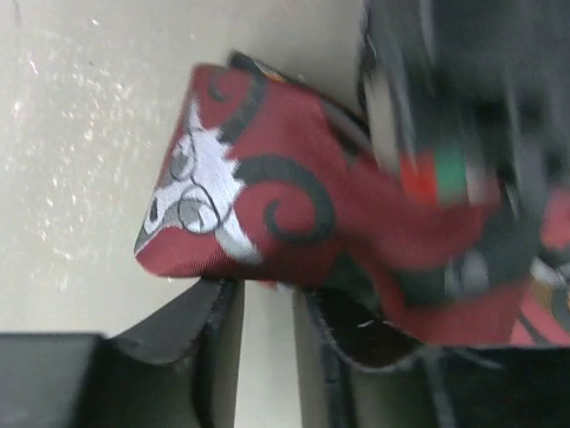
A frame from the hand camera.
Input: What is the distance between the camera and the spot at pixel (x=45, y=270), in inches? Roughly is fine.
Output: The depth is 7in.
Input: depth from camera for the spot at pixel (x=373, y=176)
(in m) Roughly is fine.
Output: It's roughly 0.10m from the lens.
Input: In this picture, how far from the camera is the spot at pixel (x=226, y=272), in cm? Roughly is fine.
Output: Maybe 11cm.
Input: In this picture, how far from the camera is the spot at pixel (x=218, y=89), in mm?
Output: The spot at pixel (x=218, y=89) sits about 109mm away.
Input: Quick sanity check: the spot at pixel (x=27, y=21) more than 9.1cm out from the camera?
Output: Yes
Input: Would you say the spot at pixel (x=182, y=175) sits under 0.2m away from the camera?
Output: Yes
